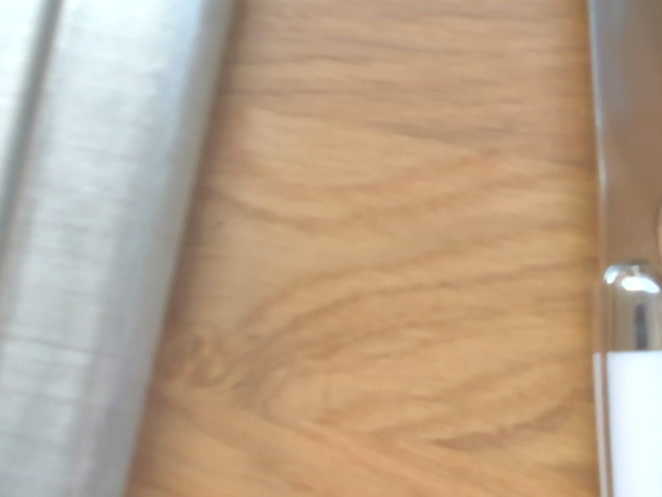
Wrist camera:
What's the 3D distance pixel (537, 312) to the small table knife at (644, 297)? Answer in cm.
1.8 centimeters
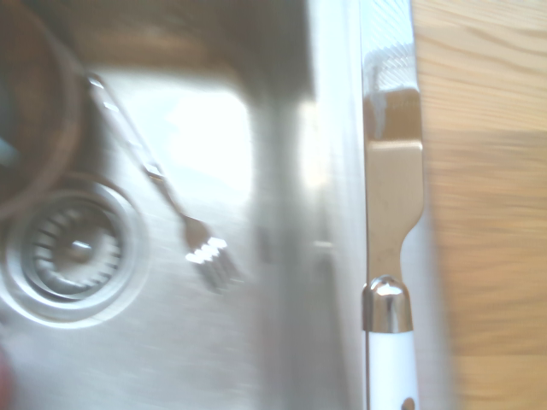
What's the 3D distance pixel (33, 92) to pixel (54, 79)? Answer in cm.
2.1 centimeters
